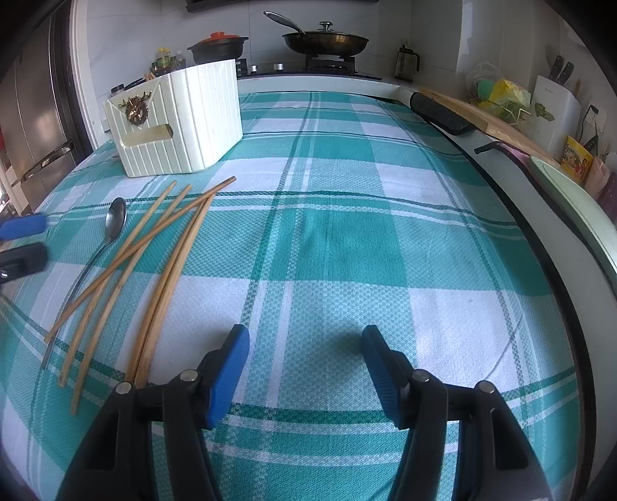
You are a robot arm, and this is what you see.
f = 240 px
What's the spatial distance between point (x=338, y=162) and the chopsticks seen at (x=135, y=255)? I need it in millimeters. 223
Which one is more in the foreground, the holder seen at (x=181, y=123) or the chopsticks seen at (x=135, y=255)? chopsticks
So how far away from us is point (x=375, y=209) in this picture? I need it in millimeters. 190
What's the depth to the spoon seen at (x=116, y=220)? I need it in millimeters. 169
